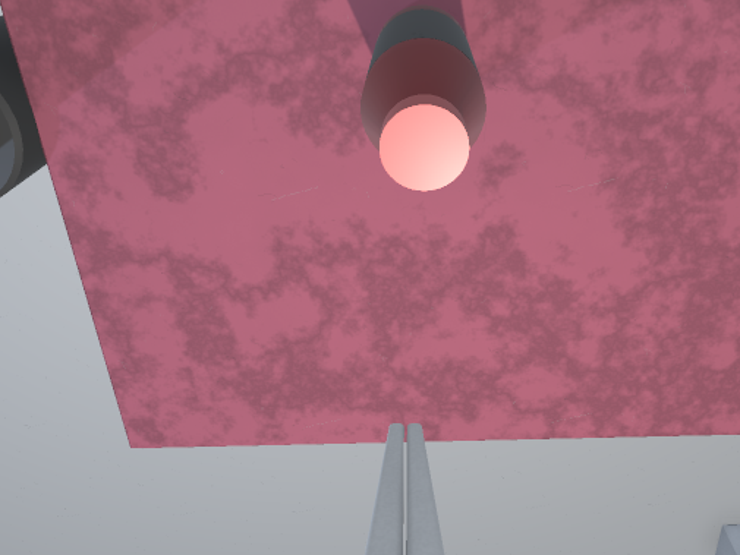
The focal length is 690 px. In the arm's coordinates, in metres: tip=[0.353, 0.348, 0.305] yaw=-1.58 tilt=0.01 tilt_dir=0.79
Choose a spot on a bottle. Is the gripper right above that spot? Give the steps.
Bottle: at (424, 92)
Going straight down, the gripper lands at: (412, 127)
Offset right in the image ≈ 0.004 m
Offset up in the image ≈ 0.053 m
Image right, in the arm's axes = (cos(yaw), sin(yaw)) = (cos(-1.58), sin(-1.58)) = (-0.009, -1.000)
Image up, in the arm's axes = (-sin(yaw), cos(yaw)) = (1.000, -0.009)
Move = offset right × image right + offset up × image up = 0.004 × (-0.009, -1.000) + 0.053 × (1.000, -0.009) = (0.053, -0.004) m
Target = tip + move = (0.353, 0.348) + (0.053, -0.004) = (0.406, 0.344) m
Distance to move = √(0.053² + (-0.004)²) = 0.053 m
Lined up (within 0.02 m)? 0.053 ≥ 0.02, so no
